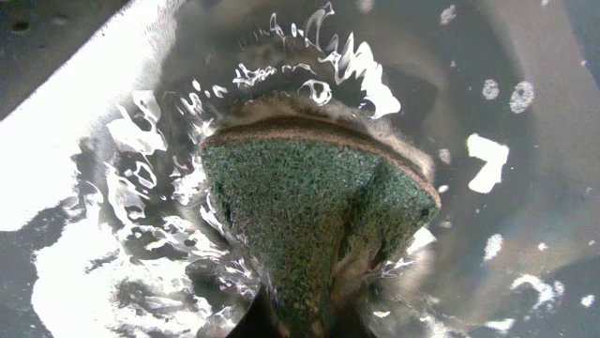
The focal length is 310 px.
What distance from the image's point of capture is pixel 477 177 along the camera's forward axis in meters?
0.09

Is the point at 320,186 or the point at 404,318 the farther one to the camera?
the point at 404,318

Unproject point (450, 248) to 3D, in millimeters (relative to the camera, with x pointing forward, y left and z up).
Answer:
(93, -46, -24)

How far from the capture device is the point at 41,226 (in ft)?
0.30

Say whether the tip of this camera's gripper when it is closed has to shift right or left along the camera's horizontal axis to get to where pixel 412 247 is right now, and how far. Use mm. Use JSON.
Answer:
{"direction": "right", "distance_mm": 35}

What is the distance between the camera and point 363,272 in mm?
83

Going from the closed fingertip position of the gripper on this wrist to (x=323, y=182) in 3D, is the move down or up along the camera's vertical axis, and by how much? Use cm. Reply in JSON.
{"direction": "up", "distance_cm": 3.0}

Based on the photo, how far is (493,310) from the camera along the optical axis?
0.333ft

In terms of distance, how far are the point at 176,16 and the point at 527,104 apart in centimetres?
9.2

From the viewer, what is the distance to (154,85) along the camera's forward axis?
7.8cm

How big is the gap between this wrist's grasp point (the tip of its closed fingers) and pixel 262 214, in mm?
29

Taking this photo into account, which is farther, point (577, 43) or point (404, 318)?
point (404, 318)

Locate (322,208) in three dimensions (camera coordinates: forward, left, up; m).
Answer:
(0.078, -0.006, -0.010)

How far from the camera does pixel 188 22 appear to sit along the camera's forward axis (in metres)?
0.07

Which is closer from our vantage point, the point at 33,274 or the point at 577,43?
the point at 577,43

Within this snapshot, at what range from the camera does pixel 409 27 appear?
0.239ft

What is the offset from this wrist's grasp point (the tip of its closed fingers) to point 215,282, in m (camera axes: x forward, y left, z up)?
(0.004, 0.027, -0.003)

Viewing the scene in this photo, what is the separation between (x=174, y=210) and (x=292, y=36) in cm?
5.9

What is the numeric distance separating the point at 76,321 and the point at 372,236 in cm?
10.6

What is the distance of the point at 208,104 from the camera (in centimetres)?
7.9

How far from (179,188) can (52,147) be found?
3.6cm

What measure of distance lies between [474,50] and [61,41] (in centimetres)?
10.1

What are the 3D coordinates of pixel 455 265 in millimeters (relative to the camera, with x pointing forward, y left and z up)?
(95, -48, -30)

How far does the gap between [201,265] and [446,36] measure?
0.10 metres

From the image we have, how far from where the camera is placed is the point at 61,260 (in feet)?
0.32
